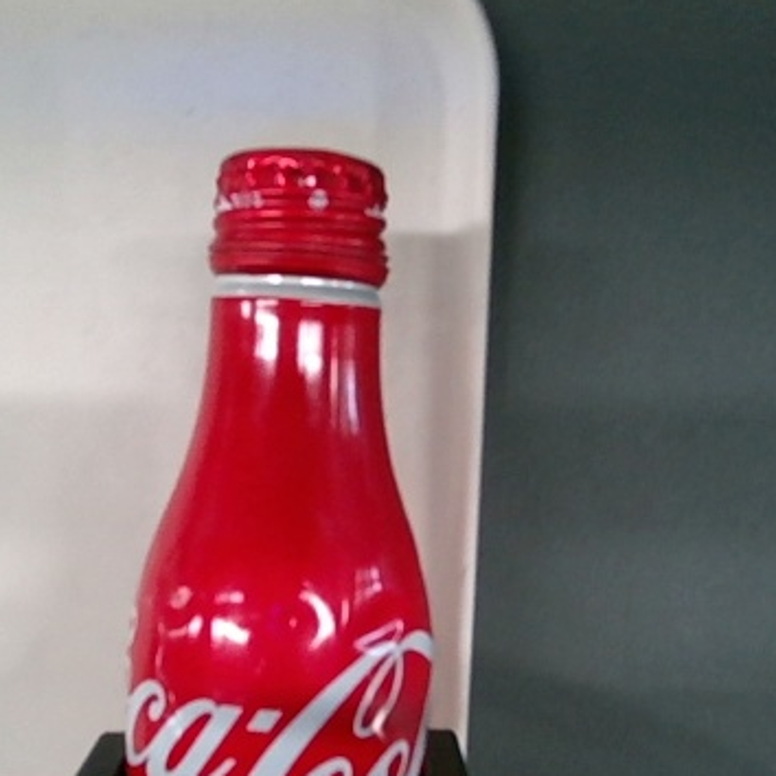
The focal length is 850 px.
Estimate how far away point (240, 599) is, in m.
0.111
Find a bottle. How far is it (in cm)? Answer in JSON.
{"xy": [281, 623], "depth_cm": 11.0}
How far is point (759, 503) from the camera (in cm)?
19.2
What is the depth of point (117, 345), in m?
0.195
